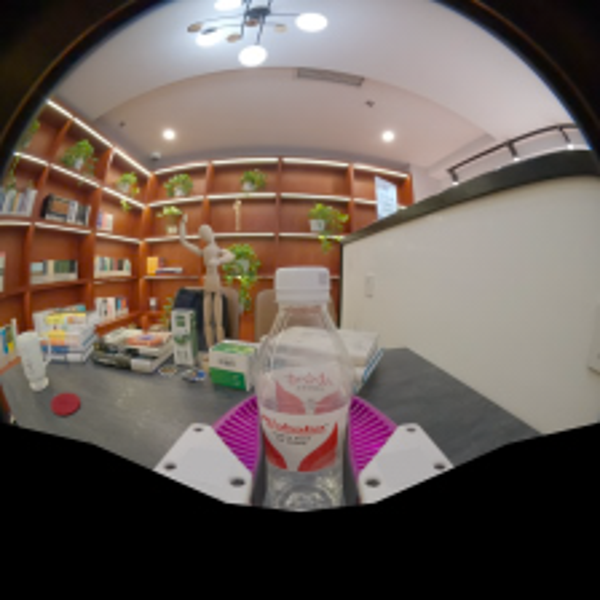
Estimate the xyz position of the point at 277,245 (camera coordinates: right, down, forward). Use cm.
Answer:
(-23.5, -54.1, 229.3)

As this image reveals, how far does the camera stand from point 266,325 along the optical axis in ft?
3.687

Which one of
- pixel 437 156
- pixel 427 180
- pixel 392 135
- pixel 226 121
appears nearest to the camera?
pixel 226 121

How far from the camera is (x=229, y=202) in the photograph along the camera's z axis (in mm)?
2365

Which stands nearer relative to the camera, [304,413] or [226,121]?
[304,413]

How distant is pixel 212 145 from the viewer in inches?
80.32

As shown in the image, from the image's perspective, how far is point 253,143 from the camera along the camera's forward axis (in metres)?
2.090

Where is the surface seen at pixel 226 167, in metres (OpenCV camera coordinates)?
(-0.858, -1.519, 2.295)

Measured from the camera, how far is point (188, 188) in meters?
2.145

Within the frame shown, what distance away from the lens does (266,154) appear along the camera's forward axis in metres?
2.213

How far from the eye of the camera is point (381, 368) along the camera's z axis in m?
0.516

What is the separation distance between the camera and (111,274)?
5.736 ft

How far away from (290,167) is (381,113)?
1241mm

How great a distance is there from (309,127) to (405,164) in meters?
1.328

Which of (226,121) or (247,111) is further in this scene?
(226,121)

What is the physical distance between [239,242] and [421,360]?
7.345 feet

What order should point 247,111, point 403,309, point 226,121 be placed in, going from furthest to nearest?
point 226,121 > point 247,111 > point 403,309

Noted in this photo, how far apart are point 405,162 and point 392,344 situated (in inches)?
100.18

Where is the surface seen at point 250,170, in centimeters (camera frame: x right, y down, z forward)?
(-57.3, -147.0, 233.7)

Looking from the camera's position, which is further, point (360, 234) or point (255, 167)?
point (255, 167)

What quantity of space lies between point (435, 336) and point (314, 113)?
209.3 cm

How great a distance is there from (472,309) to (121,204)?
3001mm

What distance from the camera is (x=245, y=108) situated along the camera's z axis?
1490mm
